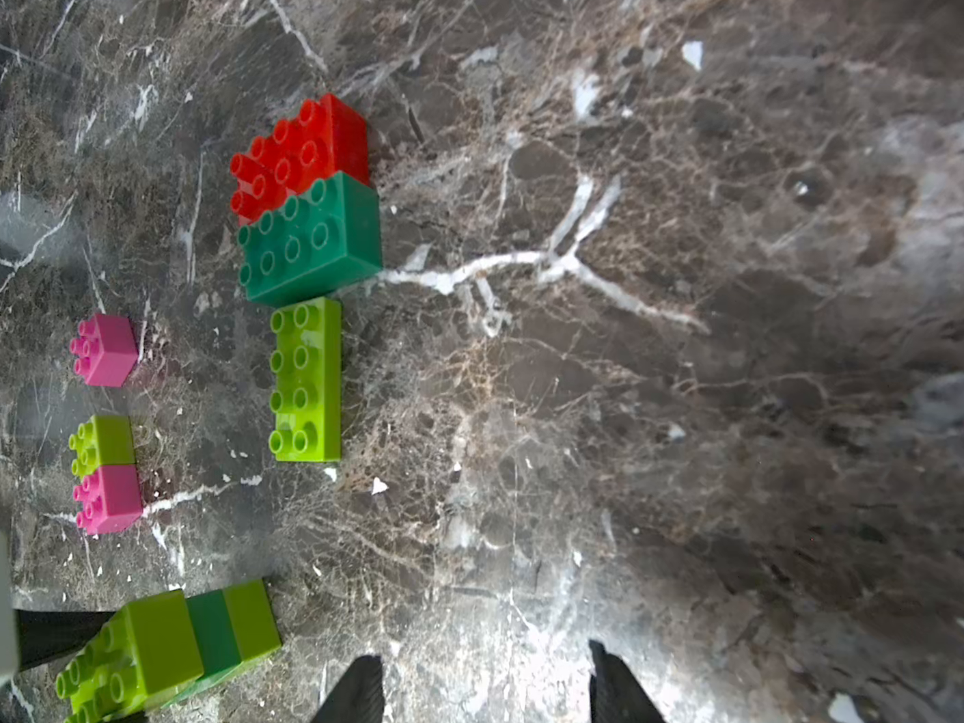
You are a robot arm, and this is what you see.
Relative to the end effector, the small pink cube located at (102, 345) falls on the left.
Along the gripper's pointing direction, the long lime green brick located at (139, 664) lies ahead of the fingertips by 4.1 centimetres.
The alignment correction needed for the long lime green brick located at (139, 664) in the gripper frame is 11.8 centimetres left and 5.5 centimetres down.
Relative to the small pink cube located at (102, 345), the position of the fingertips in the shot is lower.
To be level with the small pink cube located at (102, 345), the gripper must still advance 20.7 centimetres.
